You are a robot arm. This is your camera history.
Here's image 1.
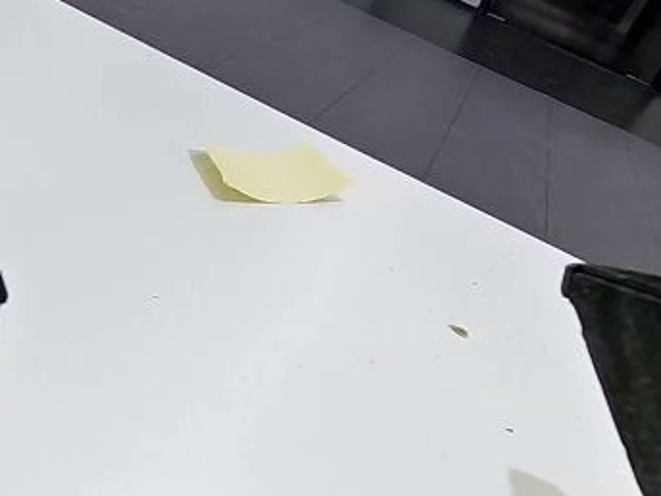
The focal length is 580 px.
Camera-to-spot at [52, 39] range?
38.1cm.

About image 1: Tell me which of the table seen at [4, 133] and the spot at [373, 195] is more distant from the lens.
The spot at [373, 195].

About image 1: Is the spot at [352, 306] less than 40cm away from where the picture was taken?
Yes.

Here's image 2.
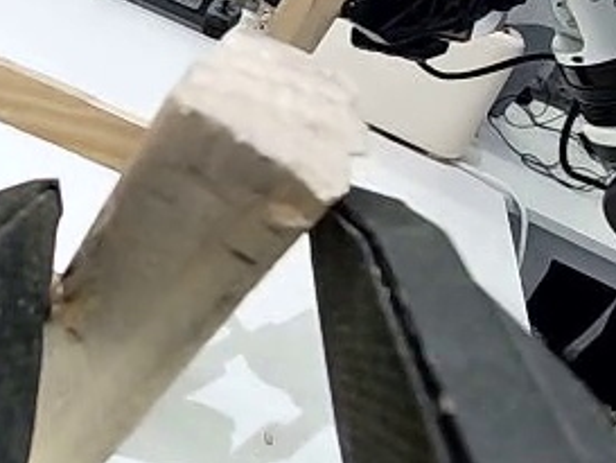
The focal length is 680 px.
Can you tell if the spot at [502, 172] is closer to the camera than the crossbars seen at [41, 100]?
No.

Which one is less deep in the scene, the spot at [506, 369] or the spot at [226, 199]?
The spot at [506, 369].

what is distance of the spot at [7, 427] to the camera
7.6cm.

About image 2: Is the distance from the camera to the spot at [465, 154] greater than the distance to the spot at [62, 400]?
Yes.

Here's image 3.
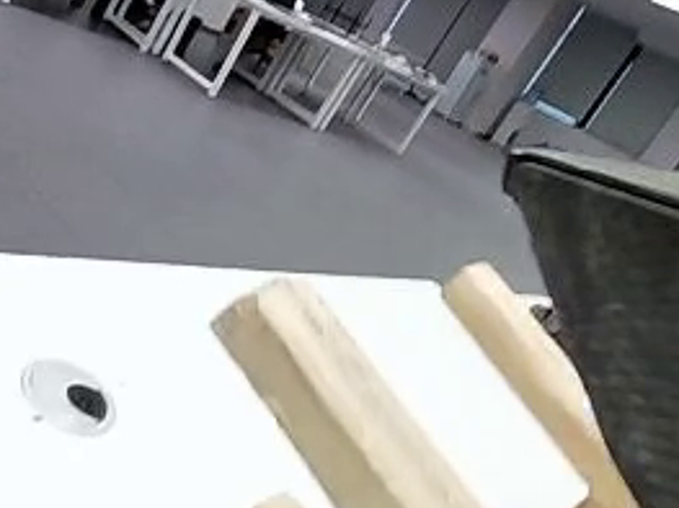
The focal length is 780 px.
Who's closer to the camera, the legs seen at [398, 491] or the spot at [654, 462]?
The spot at [654, 462].

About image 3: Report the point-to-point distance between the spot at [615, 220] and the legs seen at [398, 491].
10.6cm.

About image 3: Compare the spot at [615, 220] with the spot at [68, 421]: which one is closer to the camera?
The spot at [615, 220].

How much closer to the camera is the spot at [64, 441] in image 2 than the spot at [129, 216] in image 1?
13.8cm.

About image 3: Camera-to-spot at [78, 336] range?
49.6cm.

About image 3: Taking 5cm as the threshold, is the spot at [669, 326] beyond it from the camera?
Yes.

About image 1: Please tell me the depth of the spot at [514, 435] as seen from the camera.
23.4cm.

